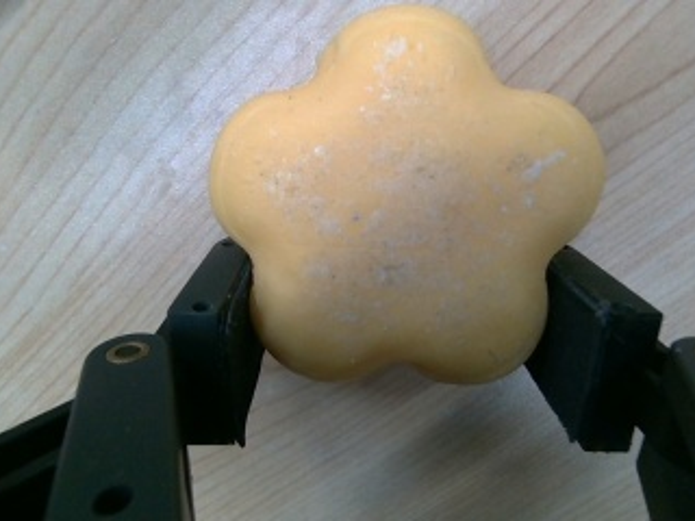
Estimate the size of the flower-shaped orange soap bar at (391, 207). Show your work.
Actual size ≈ 5.8 cm
Edges: (253, 101), (543, 323)
Apparent size = √((543 - 253)² + (323 - 101)²) = 365 px
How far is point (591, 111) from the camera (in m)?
0.098
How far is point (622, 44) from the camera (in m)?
0.094
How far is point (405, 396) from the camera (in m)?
0.115
